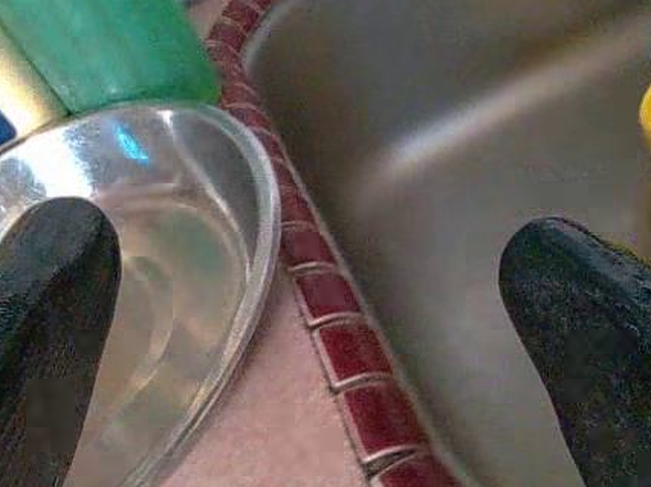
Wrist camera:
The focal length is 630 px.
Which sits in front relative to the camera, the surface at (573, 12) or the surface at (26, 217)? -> the surface at (26, 217)
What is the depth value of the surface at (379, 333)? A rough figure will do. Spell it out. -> seventeen centimetres
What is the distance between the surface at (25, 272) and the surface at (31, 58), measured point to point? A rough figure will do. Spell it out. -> seventeen centimetres
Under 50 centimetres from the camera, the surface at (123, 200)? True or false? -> true
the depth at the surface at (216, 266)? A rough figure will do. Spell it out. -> nineteen centimetres
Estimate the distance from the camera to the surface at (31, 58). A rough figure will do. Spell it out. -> twenty-one centimetres
